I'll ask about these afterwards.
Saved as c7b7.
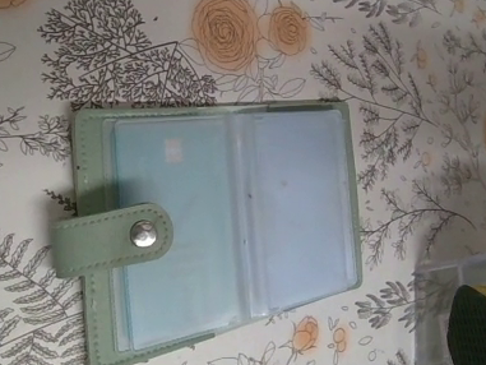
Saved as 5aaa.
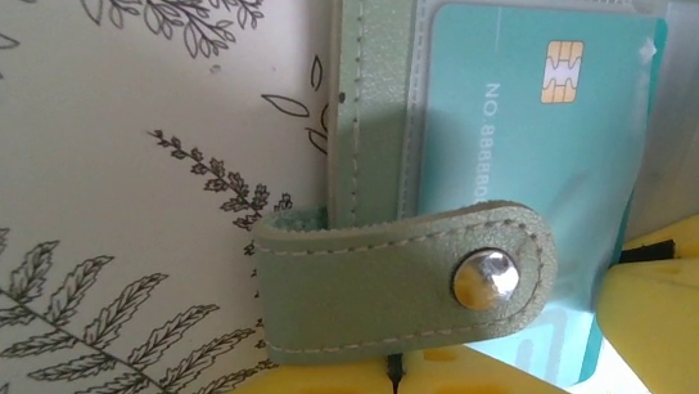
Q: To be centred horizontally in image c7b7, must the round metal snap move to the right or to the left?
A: right
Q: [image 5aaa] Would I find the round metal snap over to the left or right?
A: right
